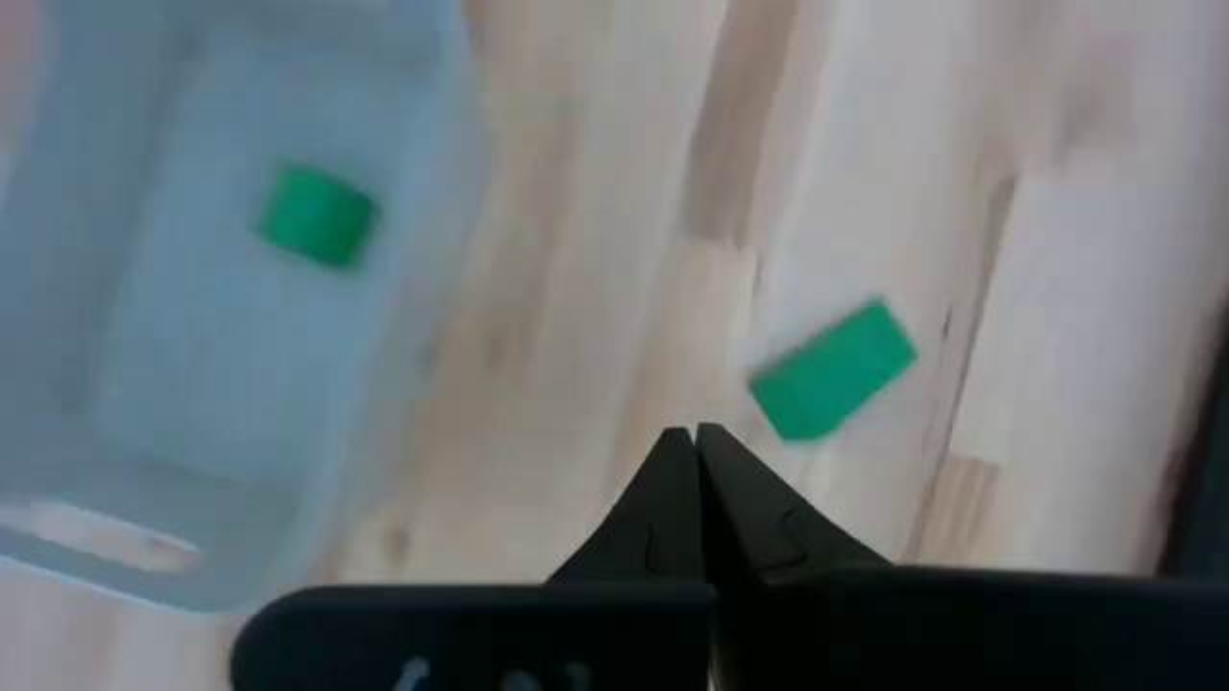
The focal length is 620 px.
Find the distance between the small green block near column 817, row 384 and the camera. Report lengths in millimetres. The small green block near column 817, row 384 sits about 236 millimetres away.
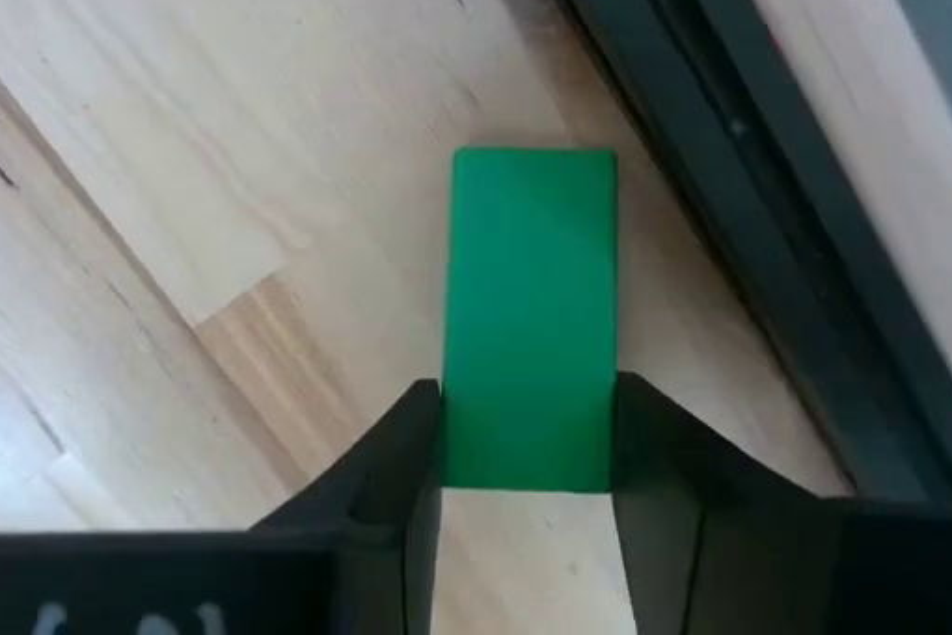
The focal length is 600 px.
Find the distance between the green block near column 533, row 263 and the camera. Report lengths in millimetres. The green block near column 533, row 263 sits about 98 millimetres away.
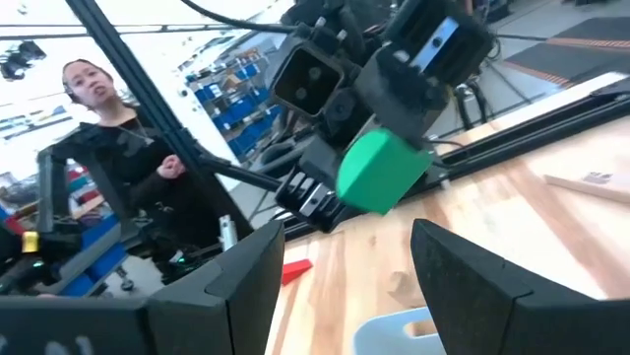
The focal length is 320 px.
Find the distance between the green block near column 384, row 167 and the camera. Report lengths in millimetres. The green block near column 384, row 167 sits about 155 millimetres away.
